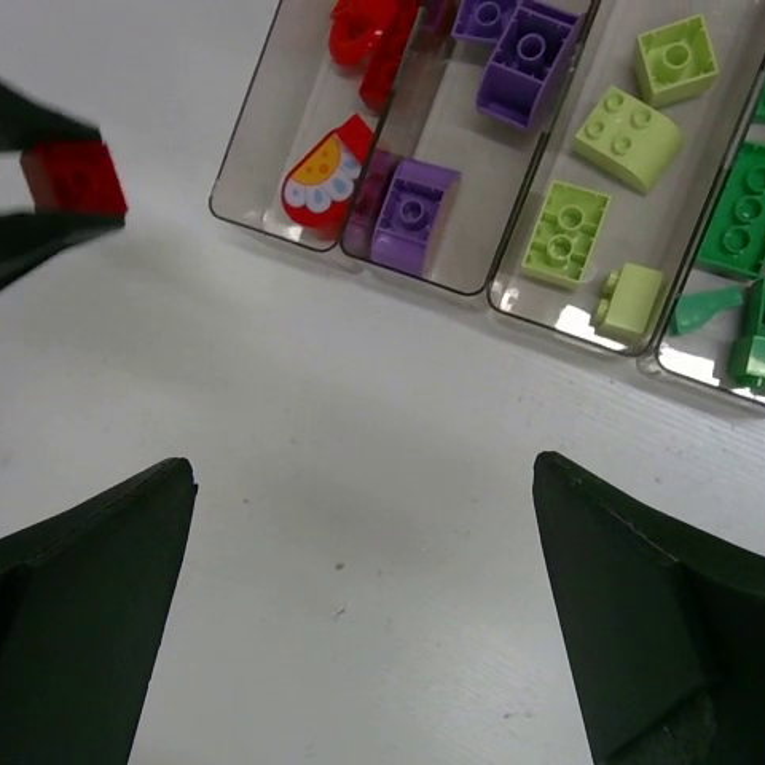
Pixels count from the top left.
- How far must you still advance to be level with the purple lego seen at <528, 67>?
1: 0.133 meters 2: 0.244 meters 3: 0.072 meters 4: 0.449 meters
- 2
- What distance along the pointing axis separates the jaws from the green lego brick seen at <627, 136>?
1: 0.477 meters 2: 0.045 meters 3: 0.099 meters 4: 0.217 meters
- 4
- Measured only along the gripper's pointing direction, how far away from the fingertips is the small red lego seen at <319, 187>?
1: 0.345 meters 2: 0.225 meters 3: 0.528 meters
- 2
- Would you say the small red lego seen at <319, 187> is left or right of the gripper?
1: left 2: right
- 1
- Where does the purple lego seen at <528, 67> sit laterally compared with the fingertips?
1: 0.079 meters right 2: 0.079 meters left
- 1
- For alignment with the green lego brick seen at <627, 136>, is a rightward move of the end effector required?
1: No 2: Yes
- 2
